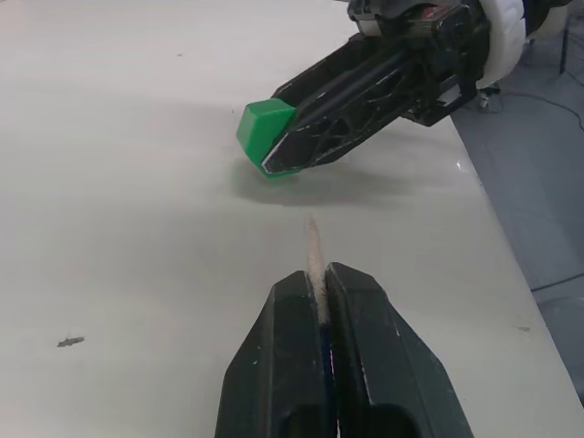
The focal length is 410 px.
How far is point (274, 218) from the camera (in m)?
0.17
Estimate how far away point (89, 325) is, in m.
0.13
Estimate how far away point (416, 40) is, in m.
0.16
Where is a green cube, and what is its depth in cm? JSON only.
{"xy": [263, 126], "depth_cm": 17.3}
